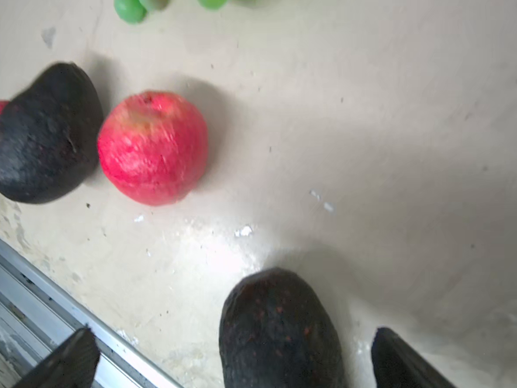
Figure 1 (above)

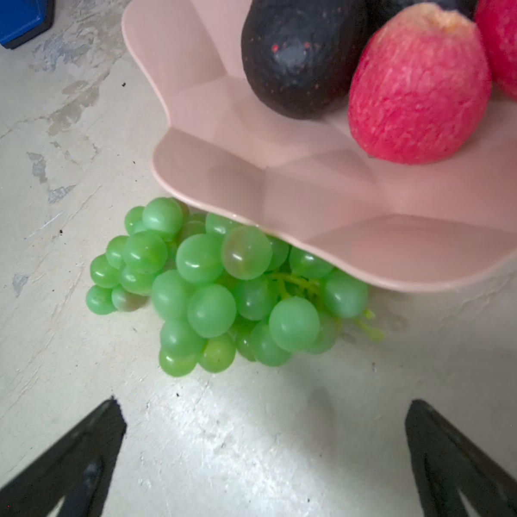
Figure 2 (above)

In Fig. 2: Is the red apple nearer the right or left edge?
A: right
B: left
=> A
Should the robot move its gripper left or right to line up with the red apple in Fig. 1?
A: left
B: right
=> A
